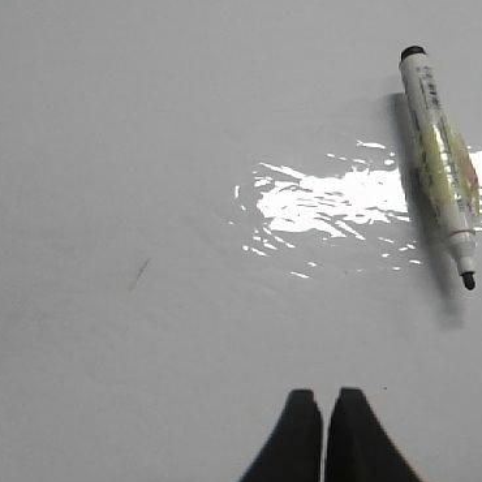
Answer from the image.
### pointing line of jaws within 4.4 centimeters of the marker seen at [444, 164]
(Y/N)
N

